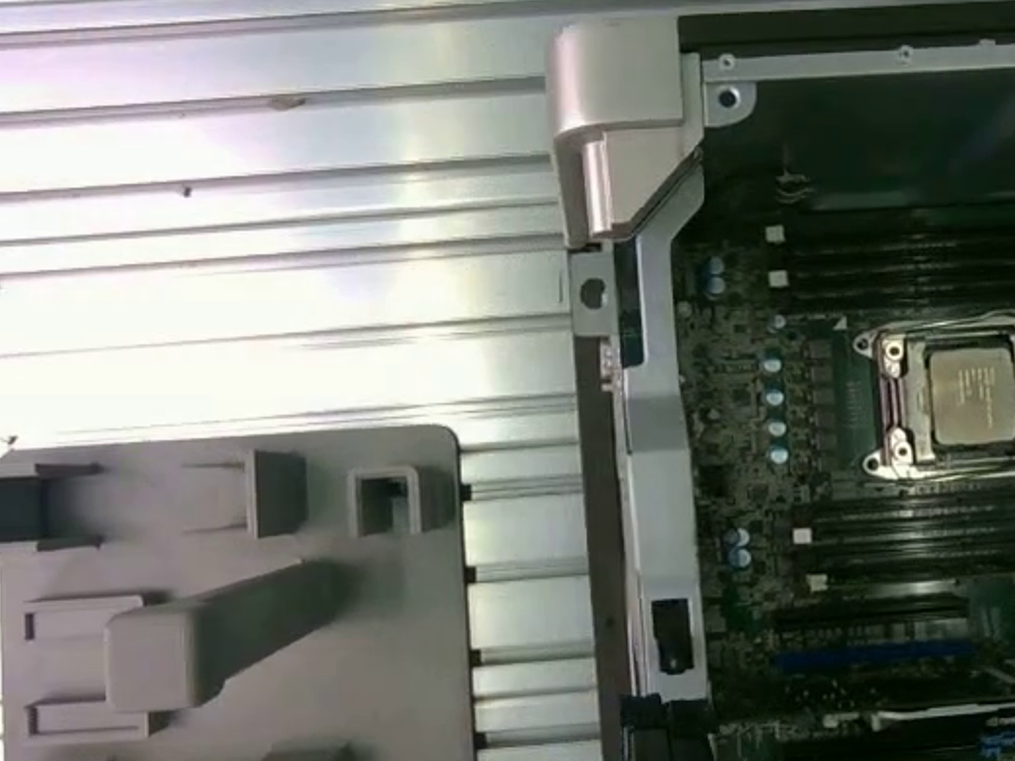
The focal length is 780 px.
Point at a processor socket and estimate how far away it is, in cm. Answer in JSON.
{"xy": [965, 386], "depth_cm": 35.5}
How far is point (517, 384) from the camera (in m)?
0.375
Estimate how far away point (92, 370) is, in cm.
37.1
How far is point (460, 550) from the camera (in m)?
0.367
